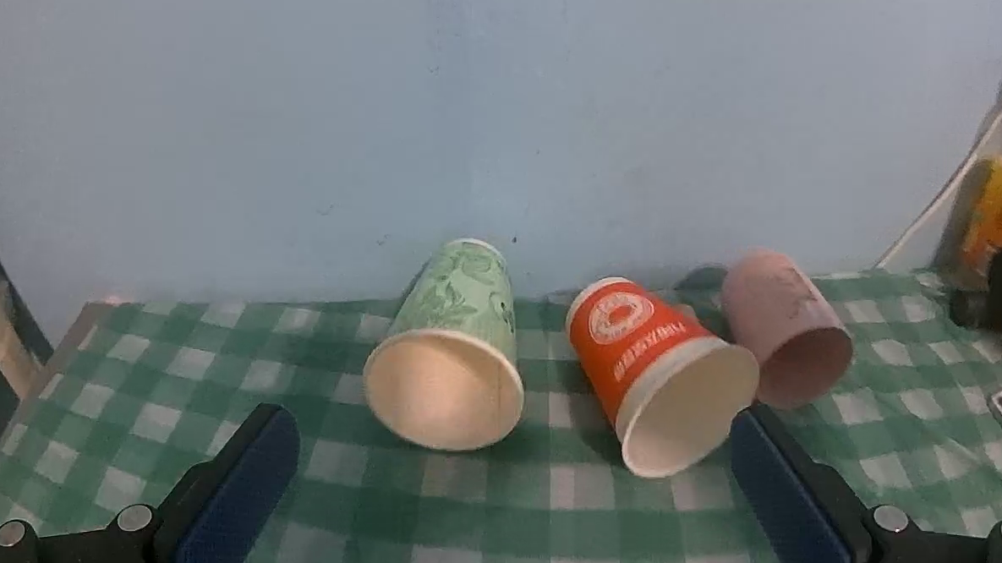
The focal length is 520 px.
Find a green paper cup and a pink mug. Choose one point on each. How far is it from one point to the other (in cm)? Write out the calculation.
Green paper cup: at (440, 381), depth ≈ 31.4 cm
Pink mug: at (779, 317), depth ≈ 29.1 cm
Offset across the image ≈ 21.3 cm
Depth offset = 31.4 - 29.1 = 2.3 cm
Total distance = √(offset across the image² + depth offset²) = √(21.3² + 2.3²) = 21.4 cm
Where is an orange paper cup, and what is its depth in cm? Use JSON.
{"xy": [681, 416], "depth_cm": 26.7}
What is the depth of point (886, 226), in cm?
41.2
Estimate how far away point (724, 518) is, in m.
0.243
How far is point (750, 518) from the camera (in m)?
0.240
